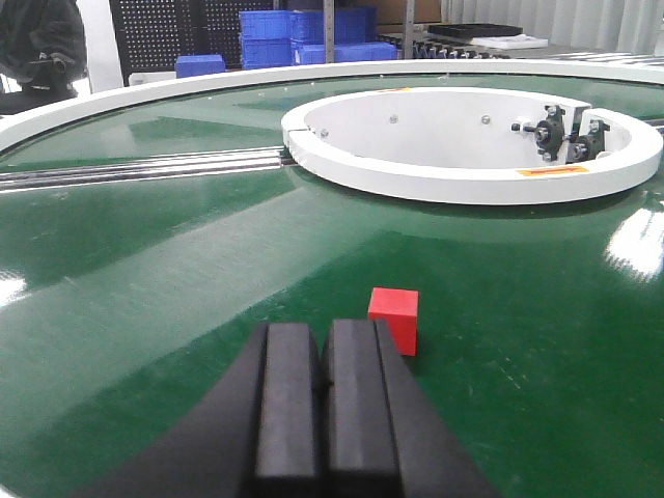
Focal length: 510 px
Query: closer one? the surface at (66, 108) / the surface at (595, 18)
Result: the surface at (66, 108)
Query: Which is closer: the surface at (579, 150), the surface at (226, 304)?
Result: the surface at (226, 304)
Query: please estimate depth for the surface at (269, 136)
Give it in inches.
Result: 39.0 in
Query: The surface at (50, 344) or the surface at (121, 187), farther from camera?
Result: the surface at (121, 187)
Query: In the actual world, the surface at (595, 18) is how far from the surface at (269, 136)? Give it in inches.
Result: 91.9 in
